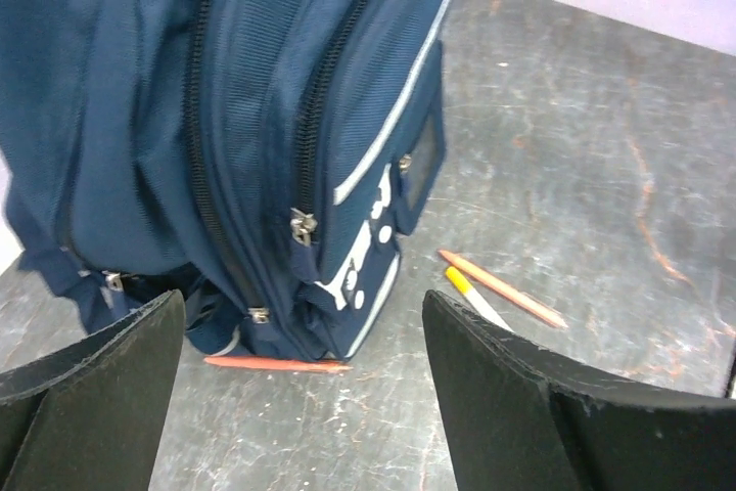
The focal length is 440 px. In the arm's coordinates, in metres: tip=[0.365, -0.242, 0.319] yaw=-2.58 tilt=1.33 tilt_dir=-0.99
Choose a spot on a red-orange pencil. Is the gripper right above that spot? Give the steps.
Red-orange pencil: pixel (325, 367)
Spot straight below the gripper: (337, 404)
Error right in the picture ≈ -0.011 m
Error up in the picture ≈ 0.034 m
Picture right, in the arm's axes = (cos(yaw), sin(yaw)) = (cos(-2.58), sin(-2.58)) = (-0.846, -0.533)
Picture up, in the arm's axes = (-sin(yaw), cos(yaw)) = (0.533, -0.846)
Move = error right · picture right + error up · picture up = -0.011 · (-0.846, -0.533) + 0.034 · (0.533, -0.846) = (0.027, -0.023) m
New position = tip + move = (0.365, -0.242) + (0.027, -0.023) = (0.392, -0.265) m
Length of the move = √(0.027² + (-0.023)²) = 0.035 m
Lined up (within 0.02 m)? 0.035 ≥ 0.02, so no
